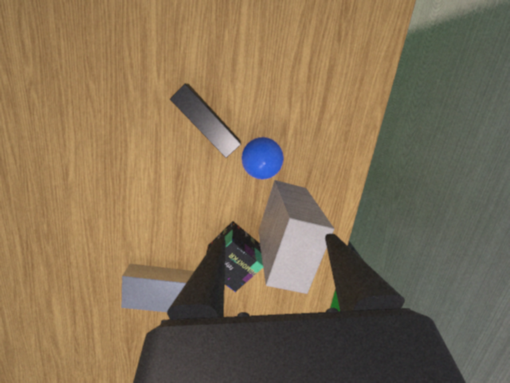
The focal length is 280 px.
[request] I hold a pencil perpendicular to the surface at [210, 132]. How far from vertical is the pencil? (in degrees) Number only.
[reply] 0
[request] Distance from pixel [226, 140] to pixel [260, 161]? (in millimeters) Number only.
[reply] 55
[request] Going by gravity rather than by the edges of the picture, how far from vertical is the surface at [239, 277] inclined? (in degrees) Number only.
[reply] 90
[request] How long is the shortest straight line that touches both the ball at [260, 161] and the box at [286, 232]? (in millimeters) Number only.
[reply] 16
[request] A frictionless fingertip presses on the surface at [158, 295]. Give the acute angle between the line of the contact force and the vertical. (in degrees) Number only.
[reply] 0
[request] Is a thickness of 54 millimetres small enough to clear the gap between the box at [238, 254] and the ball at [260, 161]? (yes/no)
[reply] Yes.
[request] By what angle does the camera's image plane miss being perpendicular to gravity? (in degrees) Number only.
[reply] 20
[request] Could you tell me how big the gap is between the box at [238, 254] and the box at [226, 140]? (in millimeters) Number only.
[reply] 106
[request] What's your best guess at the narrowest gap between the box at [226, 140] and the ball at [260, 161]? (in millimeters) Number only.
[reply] 6
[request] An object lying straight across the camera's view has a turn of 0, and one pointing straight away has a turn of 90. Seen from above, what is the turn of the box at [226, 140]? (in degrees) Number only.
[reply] 48
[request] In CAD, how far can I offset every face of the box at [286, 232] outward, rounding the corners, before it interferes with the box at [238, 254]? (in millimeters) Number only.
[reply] 14
